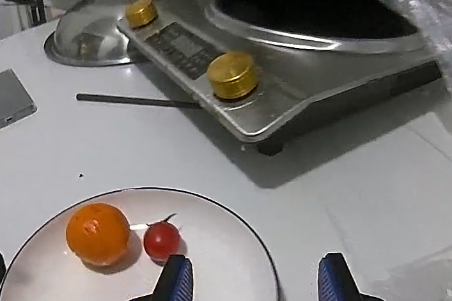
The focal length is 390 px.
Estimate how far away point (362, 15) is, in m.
0.402
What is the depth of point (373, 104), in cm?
42.8
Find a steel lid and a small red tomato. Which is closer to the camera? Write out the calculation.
Steel lid: at (88, 37), depth ≈ 57.8 cm
Small red tomato: at (163, 239), depth ≈ 25.1 cm
Comparison: 25.1 < 57.8
Closer to the camera: small red tomato
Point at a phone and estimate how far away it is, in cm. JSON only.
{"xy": [2, 101], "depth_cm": 43.9}
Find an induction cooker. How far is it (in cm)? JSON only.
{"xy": [293, 62], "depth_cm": 34.6}
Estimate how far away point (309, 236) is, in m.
0.292
